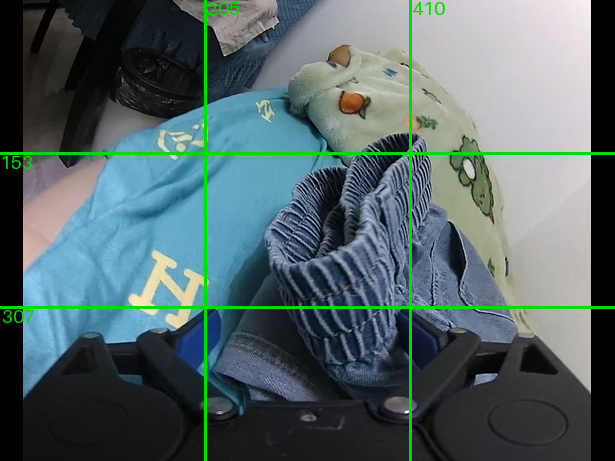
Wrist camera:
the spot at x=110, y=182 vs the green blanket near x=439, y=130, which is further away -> The green blanket near x=439, y=130
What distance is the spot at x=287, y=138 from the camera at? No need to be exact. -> 44 centimetres
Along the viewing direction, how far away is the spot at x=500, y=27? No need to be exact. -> 77 centimetres
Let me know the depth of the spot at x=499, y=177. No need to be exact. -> 104 centimetres
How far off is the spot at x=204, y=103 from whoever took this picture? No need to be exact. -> 70 centimetres
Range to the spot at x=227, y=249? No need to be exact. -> 22 centimetres
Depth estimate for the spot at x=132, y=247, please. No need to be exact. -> 16 centimetres
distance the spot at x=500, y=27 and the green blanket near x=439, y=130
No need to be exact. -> 71 centimetres
